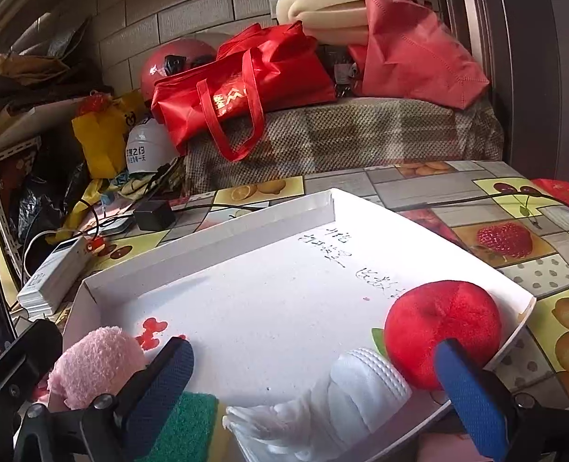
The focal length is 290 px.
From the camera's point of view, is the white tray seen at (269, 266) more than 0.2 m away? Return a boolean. true
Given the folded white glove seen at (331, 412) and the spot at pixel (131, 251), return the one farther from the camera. the spot at pixel (131, 251)
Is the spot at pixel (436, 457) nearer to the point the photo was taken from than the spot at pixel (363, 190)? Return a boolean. true
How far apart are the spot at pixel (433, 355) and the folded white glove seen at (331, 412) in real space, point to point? ~0.053 m
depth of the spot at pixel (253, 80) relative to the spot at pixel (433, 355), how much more ~0.400 m
